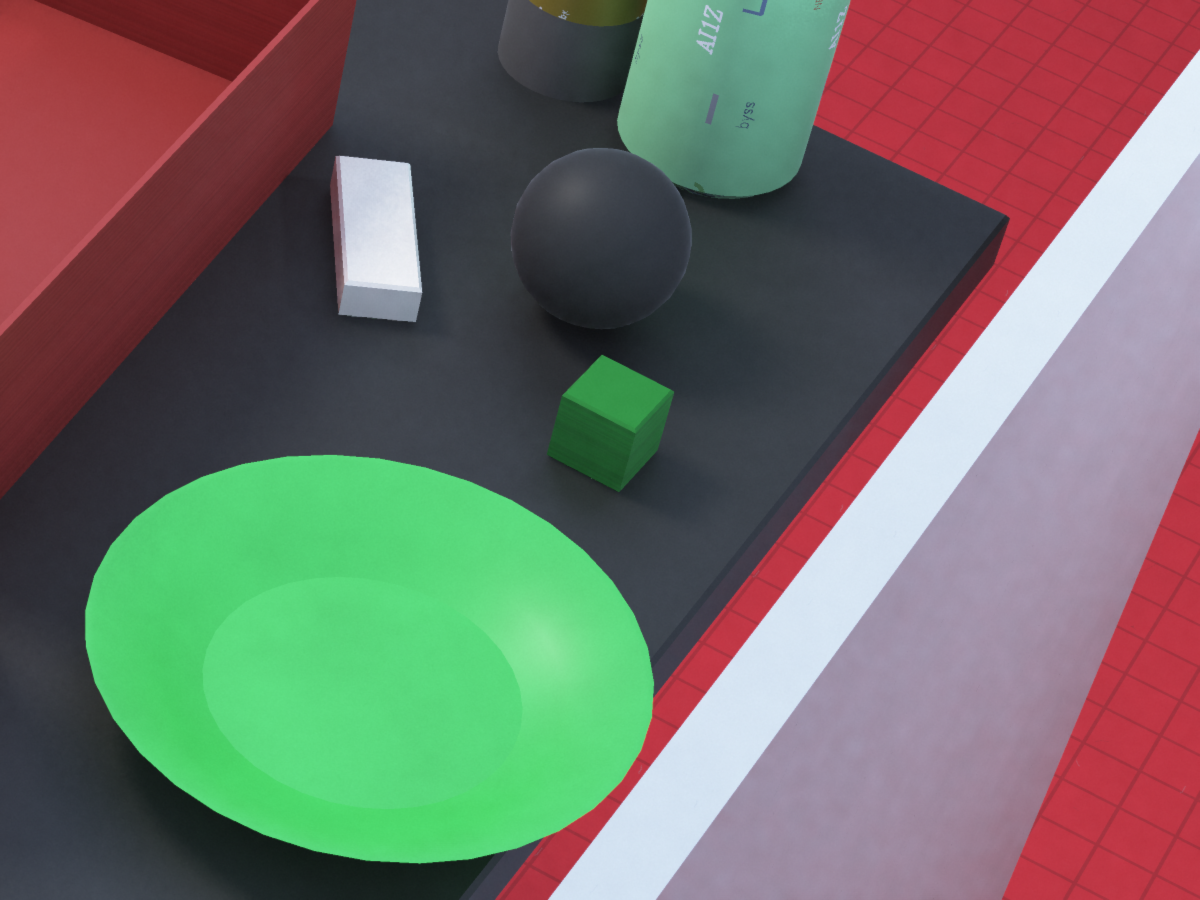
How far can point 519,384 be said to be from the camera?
1.33m

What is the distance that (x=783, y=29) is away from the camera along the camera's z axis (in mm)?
1391

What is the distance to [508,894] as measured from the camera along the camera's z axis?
2.19m

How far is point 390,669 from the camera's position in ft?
3.91

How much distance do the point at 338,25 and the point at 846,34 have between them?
5.579ft

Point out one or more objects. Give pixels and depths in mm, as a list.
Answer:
- ball [601, 238]: 1317 mm
- block [610, 423]: 1277 mm

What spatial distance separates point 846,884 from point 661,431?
262 millimetres

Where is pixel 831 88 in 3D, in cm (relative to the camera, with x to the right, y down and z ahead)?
(20.0, -31.3, 297.1)

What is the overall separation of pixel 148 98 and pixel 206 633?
315mm

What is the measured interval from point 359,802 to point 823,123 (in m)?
1.85

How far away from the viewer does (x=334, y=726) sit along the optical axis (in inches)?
45.89

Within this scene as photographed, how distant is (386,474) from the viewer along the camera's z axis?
1240mm

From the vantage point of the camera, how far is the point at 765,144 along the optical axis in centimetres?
143.0

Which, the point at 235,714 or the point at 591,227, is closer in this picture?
the point at 235,714

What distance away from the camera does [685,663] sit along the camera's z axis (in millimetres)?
2385

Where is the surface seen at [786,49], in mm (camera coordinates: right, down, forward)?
(76, -163, 1398)

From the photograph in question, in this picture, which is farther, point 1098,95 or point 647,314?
point 1098,95

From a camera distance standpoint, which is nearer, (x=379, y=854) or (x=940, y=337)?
(x=379, y=854)
